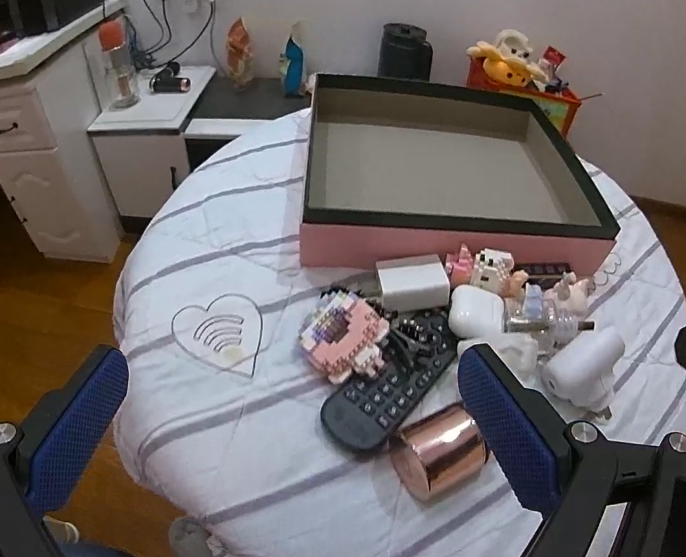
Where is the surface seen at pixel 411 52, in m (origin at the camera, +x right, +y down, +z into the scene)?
(0.209, -0.618, 0.971)

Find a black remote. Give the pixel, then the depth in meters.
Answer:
(386,389), 0.243 meters

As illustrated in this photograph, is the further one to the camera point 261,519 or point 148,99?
point 148,99

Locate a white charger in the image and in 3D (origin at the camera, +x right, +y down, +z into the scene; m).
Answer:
(412, 284), at (0.049, 0.005, 0.280)

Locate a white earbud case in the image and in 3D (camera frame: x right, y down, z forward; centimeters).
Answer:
(477,310), at (9.5, 2.4, 26.9)

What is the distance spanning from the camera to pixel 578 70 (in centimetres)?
110.1

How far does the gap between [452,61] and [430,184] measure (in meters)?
0.994

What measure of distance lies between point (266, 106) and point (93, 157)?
539mm

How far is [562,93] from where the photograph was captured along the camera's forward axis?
1.019 metres

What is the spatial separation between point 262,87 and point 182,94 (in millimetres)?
255

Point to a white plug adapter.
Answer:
(580,367)

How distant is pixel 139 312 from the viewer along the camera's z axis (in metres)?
0.270

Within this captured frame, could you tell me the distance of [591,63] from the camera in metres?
1.069

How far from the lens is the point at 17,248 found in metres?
1.142

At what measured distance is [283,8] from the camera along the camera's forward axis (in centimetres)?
99.3

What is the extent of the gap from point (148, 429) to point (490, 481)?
221mm

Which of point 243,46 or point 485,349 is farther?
point 243,46

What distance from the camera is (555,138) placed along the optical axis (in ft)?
1.279

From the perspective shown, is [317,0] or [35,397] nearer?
[35,397]

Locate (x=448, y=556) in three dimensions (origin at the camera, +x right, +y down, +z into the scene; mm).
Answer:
(68, 165, 188)

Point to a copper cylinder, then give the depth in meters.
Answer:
(439, 451), 0.196 meters

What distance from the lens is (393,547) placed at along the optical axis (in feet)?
0.630
